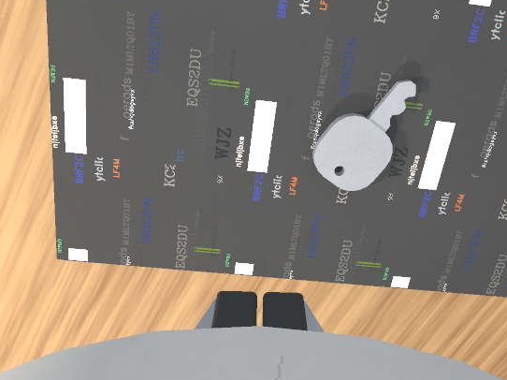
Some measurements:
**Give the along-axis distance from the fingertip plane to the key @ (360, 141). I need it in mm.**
106 mm.

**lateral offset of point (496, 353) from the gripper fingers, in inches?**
Right 4.7 in.

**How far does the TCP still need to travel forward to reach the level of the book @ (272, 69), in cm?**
10.6 cm.

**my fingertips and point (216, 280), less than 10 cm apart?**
No.

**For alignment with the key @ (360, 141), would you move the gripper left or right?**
Right.

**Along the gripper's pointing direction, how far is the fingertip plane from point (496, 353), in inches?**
5.3 in.

